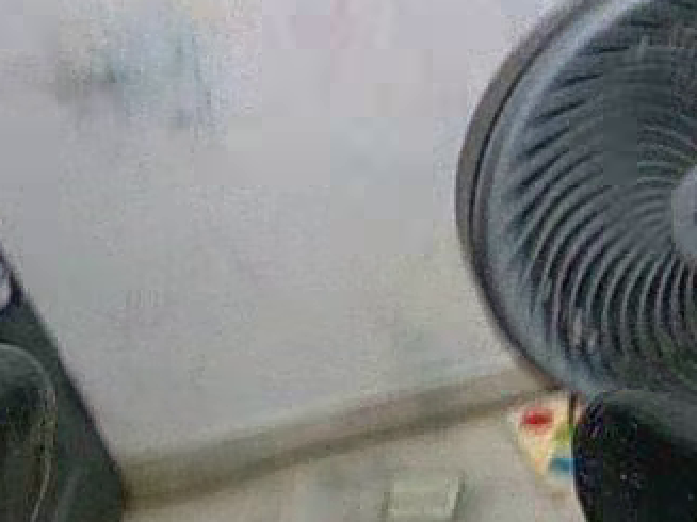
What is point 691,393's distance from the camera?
52.6 cm

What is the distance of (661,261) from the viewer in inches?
19.85

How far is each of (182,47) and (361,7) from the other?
0.24 metres

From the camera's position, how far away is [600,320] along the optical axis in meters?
0.52

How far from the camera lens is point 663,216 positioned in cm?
49.9

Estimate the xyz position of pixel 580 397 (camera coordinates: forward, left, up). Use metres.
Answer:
(0.514, -0.135, -0.081)

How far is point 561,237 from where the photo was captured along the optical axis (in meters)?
0.49

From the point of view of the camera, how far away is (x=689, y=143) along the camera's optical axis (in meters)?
0.49

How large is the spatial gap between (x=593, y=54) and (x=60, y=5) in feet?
2.89

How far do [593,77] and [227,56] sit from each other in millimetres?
792

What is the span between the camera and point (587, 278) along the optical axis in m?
0.51

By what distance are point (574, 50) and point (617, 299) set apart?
0.467 feet

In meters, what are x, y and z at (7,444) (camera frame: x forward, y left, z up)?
(0.079, 0.033, -0.018)

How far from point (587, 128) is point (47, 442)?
16.90 inches

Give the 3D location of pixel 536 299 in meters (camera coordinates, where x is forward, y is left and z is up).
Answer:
(0.502, -0.105, -0.023)

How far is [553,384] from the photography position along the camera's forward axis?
1.695 ft

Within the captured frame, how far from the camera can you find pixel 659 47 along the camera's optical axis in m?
0.48

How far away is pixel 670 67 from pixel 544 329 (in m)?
0.15
